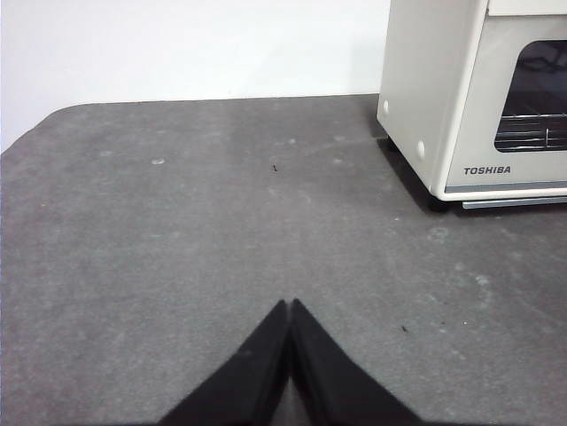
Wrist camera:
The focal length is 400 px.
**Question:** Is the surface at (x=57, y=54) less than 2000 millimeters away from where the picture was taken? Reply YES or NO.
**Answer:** YES.

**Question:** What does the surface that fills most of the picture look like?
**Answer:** It is a flat, dark grey surface with a slightly mottled look.

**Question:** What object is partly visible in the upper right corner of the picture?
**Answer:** It is a white toaster oven.

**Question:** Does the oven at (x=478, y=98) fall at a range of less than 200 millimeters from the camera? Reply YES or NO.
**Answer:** NO.

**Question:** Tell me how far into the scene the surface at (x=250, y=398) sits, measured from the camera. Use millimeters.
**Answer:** That's 73 millimeters.

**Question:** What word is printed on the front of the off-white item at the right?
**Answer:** The word TOSHIBA is printed on it.

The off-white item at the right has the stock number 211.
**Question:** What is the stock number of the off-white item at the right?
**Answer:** Its stock number is 211.

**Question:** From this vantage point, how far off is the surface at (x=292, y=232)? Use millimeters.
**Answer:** I'd estimate 366 millimeters.

